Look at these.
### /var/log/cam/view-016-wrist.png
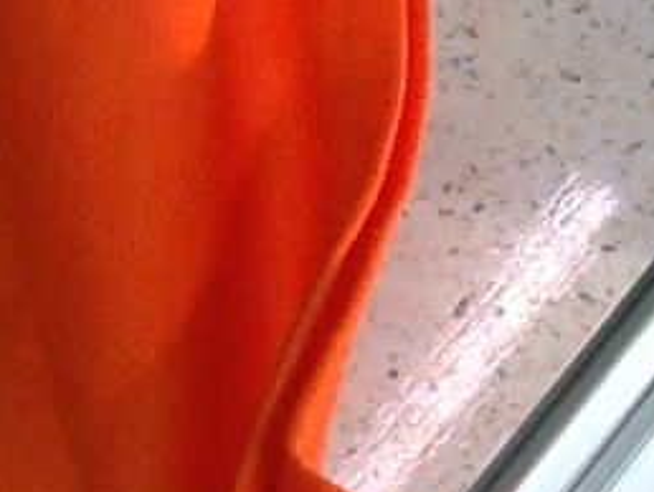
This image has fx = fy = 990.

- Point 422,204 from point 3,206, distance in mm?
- approximately 96 millimeters
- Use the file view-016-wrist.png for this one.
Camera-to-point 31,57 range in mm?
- approximately 170 millimeters
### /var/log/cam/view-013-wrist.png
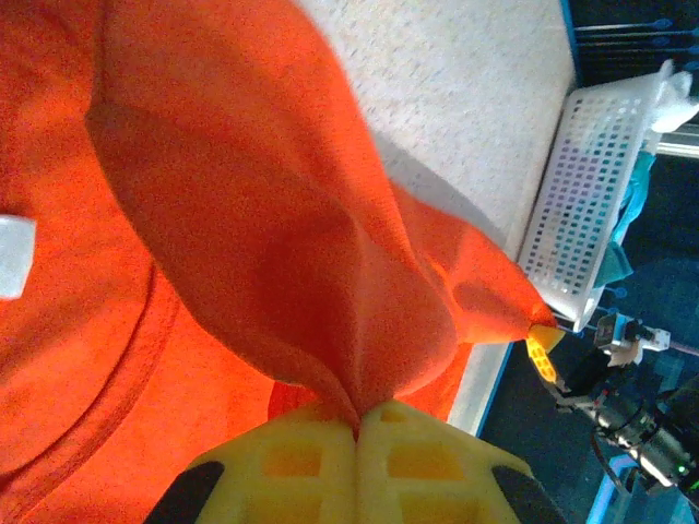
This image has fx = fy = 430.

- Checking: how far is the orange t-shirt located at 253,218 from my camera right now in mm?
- approximately 148 millimeters
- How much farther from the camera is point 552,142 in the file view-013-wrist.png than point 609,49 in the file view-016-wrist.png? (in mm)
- 330 millimeters
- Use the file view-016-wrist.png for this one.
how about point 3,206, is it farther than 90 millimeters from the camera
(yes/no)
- yes
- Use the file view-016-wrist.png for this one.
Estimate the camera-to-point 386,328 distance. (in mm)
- approximately 234 millimeters
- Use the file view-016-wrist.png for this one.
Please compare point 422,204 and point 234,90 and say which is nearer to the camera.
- point 234,90
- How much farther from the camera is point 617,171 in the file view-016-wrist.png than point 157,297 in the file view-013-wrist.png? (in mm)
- 71 millimeters
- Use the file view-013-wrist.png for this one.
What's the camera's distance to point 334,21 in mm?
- approximately 218 millimeters
